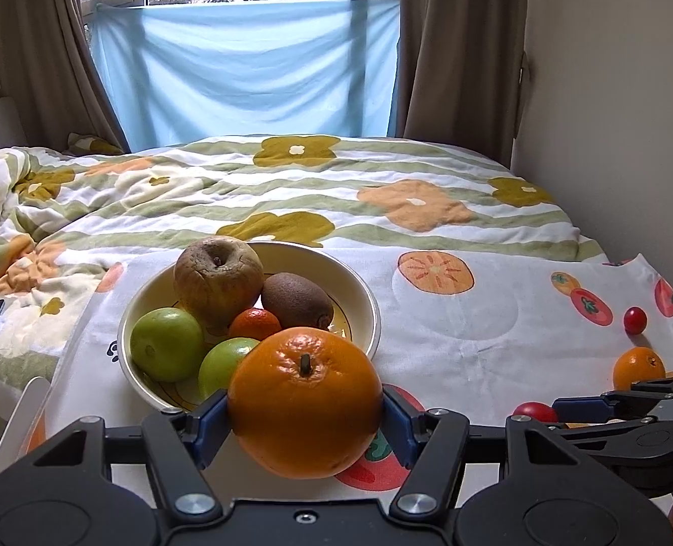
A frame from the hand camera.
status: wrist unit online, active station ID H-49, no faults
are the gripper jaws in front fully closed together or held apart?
held apart, partly open

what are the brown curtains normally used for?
covering a window

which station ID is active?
H-49

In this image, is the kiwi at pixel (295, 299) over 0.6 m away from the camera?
No

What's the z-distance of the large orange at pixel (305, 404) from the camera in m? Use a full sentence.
From where the picture was taken, the large orange at pixel (305, 404) is about 0.11 m away.

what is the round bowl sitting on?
a white fruit-print cloth

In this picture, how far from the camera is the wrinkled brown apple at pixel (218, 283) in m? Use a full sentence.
In this image, the depth of the wrinkled brown apple at pixel (218, 283) is roughly 0.26 m.

